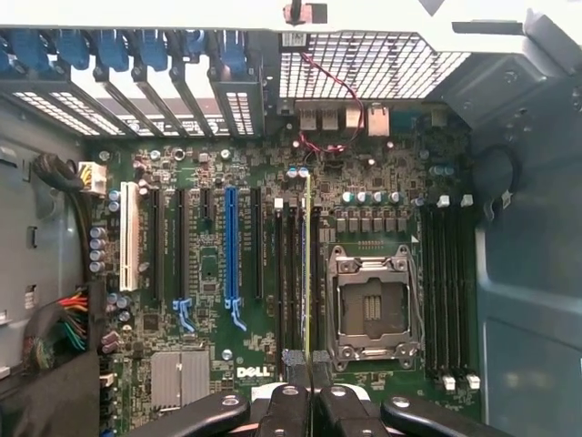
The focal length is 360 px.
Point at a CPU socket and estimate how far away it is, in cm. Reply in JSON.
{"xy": [373, 323], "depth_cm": 30.0}
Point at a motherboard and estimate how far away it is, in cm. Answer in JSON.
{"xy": [249, 250], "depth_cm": 30.1}
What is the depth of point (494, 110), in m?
0.23
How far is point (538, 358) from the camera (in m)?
0.24
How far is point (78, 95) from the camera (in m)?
0.21
